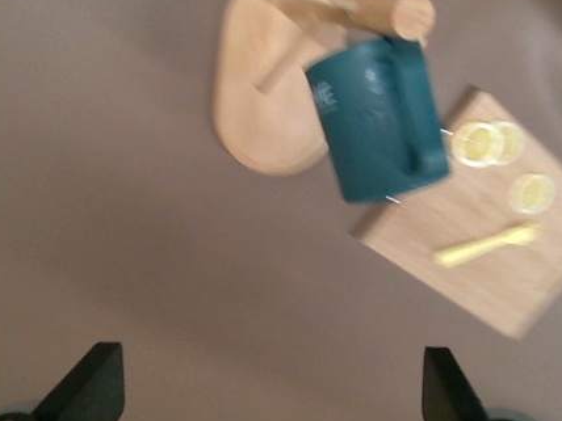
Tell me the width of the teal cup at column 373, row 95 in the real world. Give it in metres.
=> 0.072 metres.
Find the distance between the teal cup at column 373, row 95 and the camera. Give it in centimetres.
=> 30.9 centimetres.
